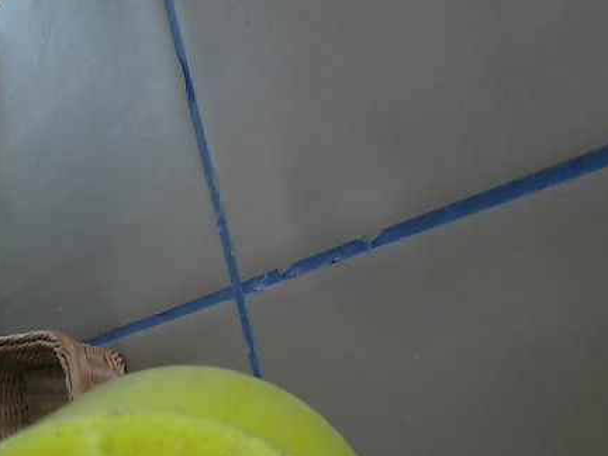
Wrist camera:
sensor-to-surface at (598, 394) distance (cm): 32
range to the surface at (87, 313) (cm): 63
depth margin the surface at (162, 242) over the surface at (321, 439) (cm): 43
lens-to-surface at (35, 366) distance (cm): 67
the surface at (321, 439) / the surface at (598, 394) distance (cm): 25
